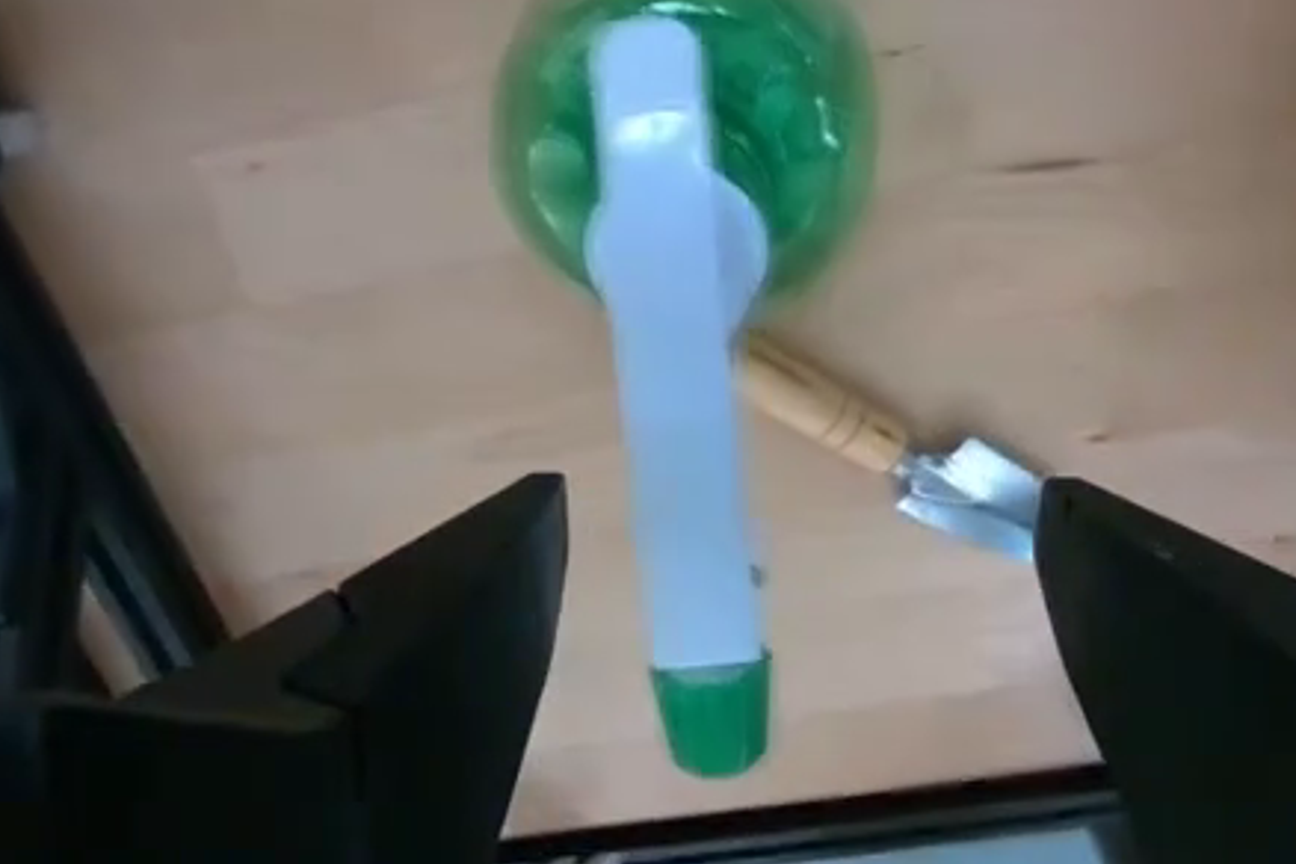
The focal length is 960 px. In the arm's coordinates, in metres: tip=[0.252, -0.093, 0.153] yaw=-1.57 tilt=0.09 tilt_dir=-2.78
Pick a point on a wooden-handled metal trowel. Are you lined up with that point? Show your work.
Wooden-handled metal trowel: at (895, 448)
Spot straight below the gripper: (730, 165)
Gap right in the picture ≈ 0.050 m
Gap up in the picture ≈ -0.085 m
Picture right, in the arm's axes = (cos(yaw), sin(yaw)) = (cos(-1.57), sin(-1.57)) = (0.001, -1.000)
Picture up, in the arm's axes = (-sin(yaw), cos(yaw)) = (1.000, 0.001)
Move = gap right × picture right + gap up × picture up = 0.050 × (0.001, -1.000) + (-0.085) × (1.000, 0.001) = (-0.085, -0.050) m
Target = tip + move = (0.252, -0.093) + (-0.085, -0.050) = (0.167, -0.143) m
Length of the move = √((-0.085)² + (-0.050)²) = 0.099 m
Lined up (within 0.02 m)? 0.099 ≥ 0.02, so no
